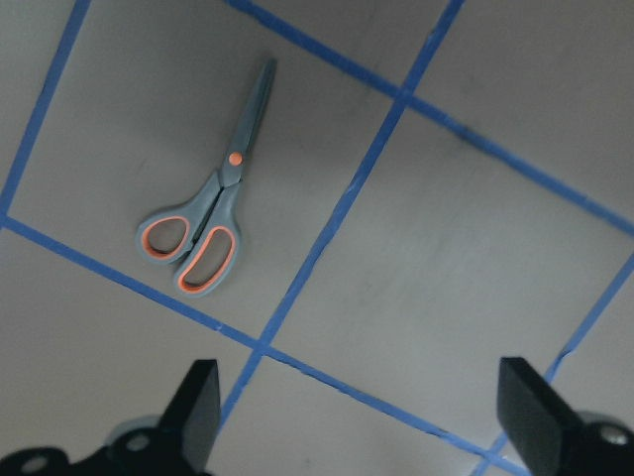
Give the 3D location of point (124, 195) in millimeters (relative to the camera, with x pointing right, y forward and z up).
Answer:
(-153, 356, 32)

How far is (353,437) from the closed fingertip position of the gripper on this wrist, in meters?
0.26

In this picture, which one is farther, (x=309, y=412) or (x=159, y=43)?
(x=309, y=412)

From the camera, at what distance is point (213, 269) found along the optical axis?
35.9 centimetres

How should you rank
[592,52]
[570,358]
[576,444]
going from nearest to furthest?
[576,444] → [592,52] → [570,358]

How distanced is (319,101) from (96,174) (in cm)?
18.0

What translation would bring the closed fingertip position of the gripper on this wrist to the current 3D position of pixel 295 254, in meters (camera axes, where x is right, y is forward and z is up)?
(-0.032, 0.201, 0.045)

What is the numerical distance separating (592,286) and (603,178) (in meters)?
0.09

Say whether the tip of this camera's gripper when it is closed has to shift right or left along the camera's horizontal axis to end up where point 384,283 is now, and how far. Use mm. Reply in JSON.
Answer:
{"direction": "right", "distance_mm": 39}

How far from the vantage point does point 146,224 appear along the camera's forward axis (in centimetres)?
34.9

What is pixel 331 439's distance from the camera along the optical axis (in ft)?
1.29

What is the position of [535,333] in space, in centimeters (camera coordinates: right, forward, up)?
(17.4, 37.1, -7.9)

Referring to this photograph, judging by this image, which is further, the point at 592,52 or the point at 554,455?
the point at 592,52

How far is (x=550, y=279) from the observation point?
0.36 m

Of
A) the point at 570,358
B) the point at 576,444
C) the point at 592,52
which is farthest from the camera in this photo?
the point at 570,358

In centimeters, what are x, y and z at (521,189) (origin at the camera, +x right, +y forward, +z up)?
(15.3, 35.1, 3.6)

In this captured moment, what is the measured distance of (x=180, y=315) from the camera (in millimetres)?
371

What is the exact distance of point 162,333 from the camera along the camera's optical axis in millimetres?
374

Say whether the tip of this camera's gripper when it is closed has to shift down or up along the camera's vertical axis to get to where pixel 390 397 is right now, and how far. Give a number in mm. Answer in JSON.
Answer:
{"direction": "down", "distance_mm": 75}

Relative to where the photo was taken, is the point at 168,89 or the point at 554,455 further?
the point at 168,89

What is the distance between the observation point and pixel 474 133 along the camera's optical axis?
343mm

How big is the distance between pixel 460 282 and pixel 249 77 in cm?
22.6

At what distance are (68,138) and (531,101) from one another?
0.35 metres

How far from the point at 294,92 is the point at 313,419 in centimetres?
26.8

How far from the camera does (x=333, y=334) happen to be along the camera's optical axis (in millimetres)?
372

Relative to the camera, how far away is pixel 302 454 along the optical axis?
0.40 metres

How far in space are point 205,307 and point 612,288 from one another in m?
0.33
